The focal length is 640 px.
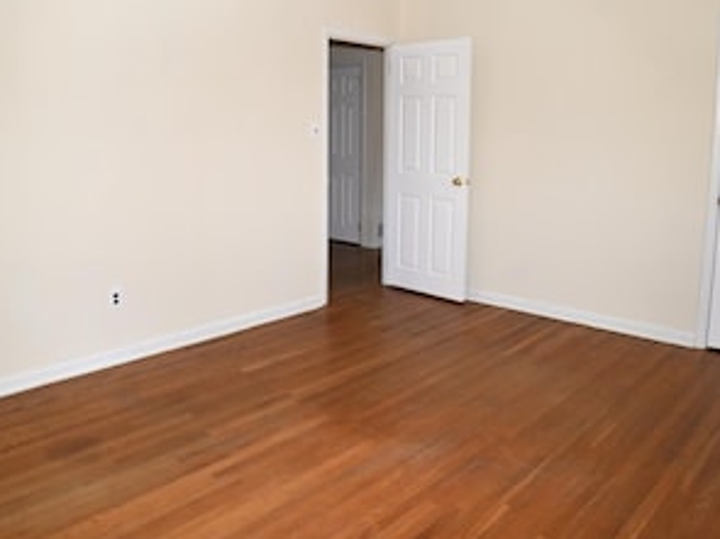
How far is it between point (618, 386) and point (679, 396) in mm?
301

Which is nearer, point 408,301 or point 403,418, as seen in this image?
point 403,418

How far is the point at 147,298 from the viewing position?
13.1ft

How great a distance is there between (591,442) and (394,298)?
252 cm

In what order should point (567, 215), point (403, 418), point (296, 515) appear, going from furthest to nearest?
1. point (567, 215)
2. point (403, 418)
3. point (296, 515)

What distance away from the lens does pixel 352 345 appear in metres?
4.32

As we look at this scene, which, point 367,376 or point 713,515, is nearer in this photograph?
point 713,515

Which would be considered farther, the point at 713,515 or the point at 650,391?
the point at 650,391

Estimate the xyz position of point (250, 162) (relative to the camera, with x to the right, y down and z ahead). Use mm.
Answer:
(-771, -765, 4428)

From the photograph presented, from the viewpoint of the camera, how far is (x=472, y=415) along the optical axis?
3329mm

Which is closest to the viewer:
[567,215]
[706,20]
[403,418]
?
[403,418]

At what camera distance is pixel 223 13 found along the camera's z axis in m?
4.04

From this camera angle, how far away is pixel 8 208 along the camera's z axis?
328 centimetres

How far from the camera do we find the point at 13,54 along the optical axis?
3.14 m

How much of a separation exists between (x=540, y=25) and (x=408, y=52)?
3.63 ft

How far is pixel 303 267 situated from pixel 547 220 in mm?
1878

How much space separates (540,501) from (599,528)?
23cm

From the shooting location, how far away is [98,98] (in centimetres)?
351

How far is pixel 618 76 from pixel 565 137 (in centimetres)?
55

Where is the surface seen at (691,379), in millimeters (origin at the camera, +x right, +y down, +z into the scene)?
(1895, 607, 3826)

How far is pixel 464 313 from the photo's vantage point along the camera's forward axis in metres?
5.03

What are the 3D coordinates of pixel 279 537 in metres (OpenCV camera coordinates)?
(-0.29, 0.94, 2.38)

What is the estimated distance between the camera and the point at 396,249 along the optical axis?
5659 millimetres
